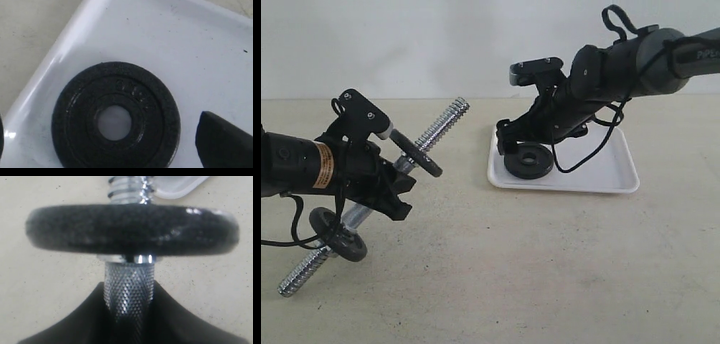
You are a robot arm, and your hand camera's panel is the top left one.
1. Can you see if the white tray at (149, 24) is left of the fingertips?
no
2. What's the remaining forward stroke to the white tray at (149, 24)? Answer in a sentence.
Measured along the approach axis, the fingertips are short of the white tray at (149, 24) by 8.4cm.
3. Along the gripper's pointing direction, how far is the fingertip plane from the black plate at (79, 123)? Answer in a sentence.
Depth-wise, along the approach, the black plate at (79, 123) lies in front of the fingers by 3.0cm.
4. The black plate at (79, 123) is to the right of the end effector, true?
no
